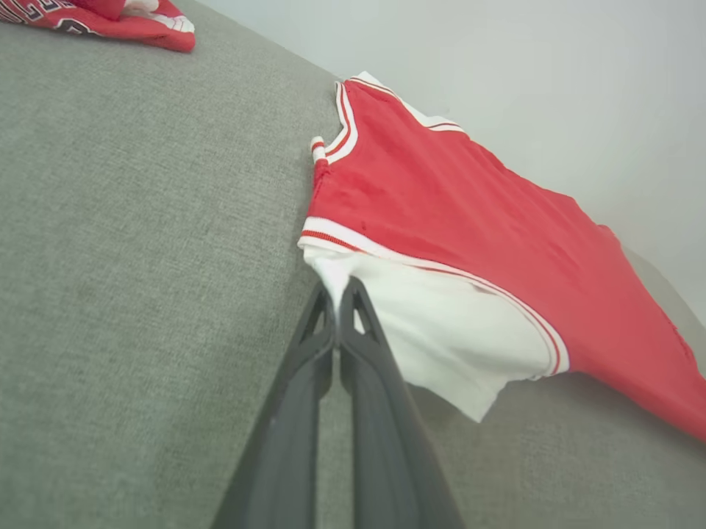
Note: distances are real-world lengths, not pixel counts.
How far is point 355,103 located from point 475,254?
183 millimetres

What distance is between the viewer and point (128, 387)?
0.123 metres

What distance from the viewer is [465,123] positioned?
63.3 centimetres

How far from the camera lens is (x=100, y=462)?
108 mm

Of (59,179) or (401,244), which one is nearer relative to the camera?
(59,179)

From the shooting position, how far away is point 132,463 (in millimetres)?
112

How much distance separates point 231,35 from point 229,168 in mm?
208

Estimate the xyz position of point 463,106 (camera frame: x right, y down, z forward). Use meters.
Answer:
(0.186, -0.265, 0.617)

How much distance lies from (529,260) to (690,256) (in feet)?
2.757

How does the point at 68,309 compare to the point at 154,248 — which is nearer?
the point at 68,309

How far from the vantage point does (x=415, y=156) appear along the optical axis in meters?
0.296

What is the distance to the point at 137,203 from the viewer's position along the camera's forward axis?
0.542 ft

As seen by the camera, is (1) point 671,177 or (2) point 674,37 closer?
(2) point 674,37

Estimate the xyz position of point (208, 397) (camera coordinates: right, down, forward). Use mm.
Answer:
(-57, 53, 135)

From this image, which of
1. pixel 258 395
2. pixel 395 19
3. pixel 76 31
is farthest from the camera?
pixel 395 19

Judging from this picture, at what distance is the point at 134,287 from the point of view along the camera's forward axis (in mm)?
144

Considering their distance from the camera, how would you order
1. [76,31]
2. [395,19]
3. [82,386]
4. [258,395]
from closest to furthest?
[82,386], [258,395], [76,31], [395,19]

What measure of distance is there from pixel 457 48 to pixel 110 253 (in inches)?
23.17

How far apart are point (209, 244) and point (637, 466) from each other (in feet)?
1.015

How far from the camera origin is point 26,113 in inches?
6.46

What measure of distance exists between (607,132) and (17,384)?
0.826 metres

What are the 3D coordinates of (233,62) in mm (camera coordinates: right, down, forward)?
(-97, -165, 289)

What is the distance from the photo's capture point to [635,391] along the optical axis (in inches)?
9.77
